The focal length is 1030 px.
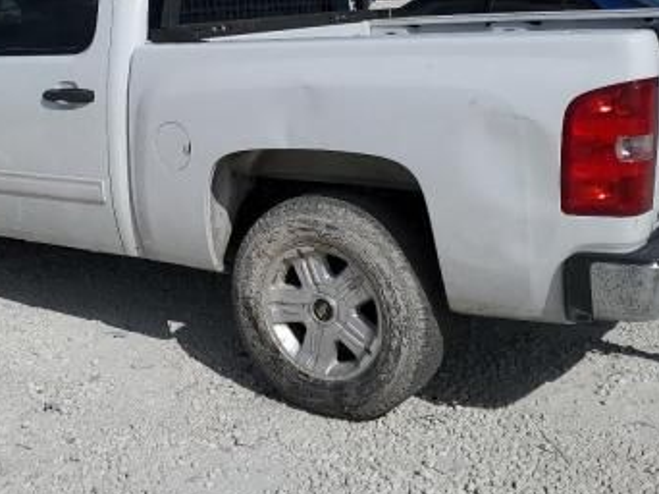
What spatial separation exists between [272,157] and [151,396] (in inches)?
43.8

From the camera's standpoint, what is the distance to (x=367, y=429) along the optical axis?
393 centimetres

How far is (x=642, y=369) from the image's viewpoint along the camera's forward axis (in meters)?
4.44

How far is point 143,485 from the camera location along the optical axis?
354cm

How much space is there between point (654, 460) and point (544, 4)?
981 cm

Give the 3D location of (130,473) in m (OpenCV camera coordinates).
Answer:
(-0.70, 0.79, 3.61)

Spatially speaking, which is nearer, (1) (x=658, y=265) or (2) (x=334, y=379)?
(1) (x=658, y=265)

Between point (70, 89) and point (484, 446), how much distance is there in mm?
2165

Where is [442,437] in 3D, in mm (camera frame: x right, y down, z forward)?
(406, 691, 3892)

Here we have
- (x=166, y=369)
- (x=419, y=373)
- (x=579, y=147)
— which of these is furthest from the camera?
(x=166, y=369)

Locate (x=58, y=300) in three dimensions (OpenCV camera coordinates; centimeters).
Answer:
(-141, 28, 529)

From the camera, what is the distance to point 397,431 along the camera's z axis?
3.93 m

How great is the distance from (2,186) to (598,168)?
268 centimetres

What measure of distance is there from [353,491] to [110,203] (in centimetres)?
157

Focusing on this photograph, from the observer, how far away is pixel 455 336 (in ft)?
15.7

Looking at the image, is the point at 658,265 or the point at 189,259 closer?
the point at 658,265

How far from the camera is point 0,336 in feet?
15.8

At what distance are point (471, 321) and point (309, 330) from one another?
49.3 inches

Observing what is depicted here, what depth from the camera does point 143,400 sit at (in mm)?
4166

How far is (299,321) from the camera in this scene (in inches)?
156

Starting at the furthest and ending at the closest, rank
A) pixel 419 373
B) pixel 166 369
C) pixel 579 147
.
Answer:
pixel 166 369 → pixel 419 373 → pixel 579 147

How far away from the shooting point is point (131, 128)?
4.10 metres
